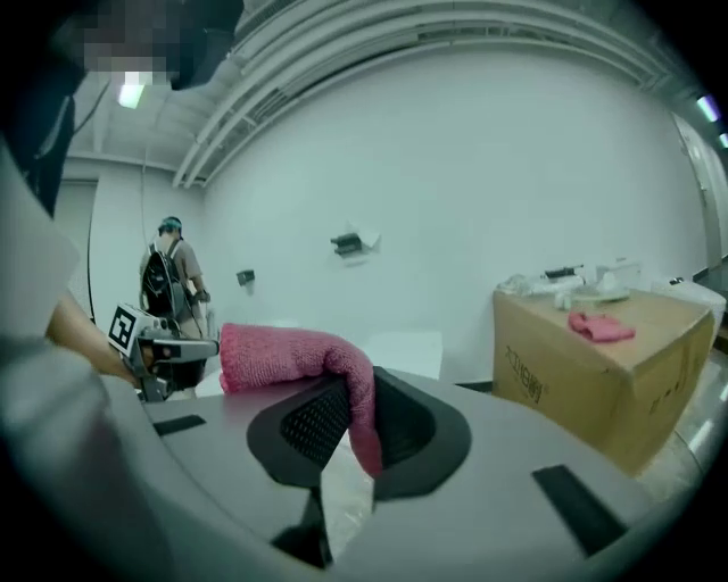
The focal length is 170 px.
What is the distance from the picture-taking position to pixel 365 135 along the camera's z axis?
927mm

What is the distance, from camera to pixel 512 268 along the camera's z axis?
770 millimetres

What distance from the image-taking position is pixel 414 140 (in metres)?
0.834

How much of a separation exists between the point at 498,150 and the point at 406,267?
0.903m

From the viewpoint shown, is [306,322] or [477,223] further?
[306,322]

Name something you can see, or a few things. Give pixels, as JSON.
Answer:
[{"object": "spare pink cloth", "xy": [600, 329]}]

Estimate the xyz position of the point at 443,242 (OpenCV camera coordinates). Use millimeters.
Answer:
(430, -251, 891)

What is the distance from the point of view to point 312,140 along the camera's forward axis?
1.062 m

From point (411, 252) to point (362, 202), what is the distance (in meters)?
0.439

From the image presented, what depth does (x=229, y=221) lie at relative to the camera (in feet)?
5.085

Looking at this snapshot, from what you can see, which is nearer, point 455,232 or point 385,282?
point 455,232

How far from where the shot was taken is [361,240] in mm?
1021

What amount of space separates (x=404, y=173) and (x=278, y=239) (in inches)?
42.12

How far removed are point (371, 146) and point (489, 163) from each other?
72.5 cm

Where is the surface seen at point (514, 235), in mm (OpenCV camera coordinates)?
(810, -283, 741)

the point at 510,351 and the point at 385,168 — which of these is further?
the point at 385,168

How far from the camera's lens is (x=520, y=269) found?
753 millimetres

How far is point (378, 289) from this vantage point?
3.504 ft
